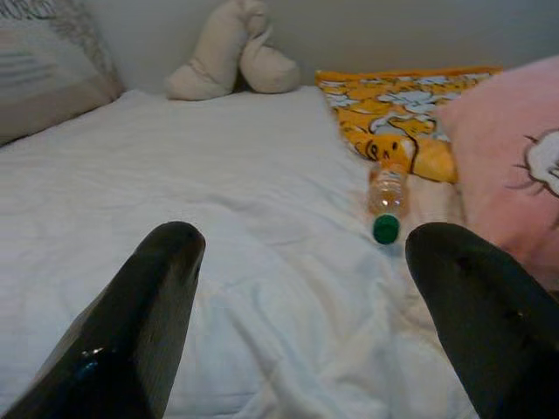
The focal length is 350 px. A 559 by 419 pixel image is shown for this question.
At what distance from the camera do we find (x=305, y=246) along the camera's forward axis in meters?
0.40

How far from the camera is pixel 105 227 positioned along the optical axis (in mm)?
471

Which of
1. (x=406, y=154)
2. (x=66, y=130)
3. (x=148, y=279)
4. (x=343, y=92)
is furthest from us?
(x=343, y=92)

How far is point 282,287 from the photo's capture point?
1.157 feet

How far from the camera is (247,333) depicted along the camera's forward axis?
313mm

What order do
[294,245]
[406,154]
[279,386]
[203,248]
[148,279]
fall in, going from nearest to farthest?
[148,279]
[203,248]
[279,386]
[294,245]
[406,154]

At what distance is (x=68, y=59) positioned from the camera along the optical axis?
1080mm

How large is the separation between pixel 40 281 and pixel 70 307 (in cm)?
6.6

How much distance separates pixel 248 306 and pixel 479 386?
0.913 feet

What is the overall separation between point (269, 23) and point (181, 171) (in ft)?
2.64

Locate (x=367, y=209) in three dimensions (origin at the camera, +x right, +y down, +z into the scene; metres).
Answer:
(0.119, 0.004, 0.476)

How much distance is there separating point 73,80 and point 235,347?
1110mm

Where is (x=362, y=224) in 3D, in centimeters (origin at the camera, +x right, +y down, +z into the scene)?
(10.4, 2.3, 43.9)

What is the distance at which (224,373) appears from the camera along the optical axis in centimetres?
29.2

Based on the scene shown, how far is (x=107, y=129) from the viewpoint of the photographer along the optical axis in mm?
917

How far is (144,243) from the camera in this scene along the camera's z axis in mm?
88

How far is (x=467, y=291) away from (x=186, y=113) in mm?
1023

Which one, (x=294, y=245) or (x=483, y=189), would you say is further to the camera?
(x=294, y=245)

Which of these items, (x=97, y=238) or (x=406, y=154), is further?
(x=406, y=154)

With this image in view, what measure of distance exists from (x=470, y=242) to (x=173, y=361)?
7.4cm

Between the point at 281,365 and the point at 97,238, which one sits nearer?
the point at 281,365

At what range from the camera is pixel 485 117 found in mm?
412

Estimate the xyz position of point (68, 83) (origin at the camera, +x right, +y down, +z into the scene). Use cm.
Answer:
(-63.4, -37.1, 105.6)
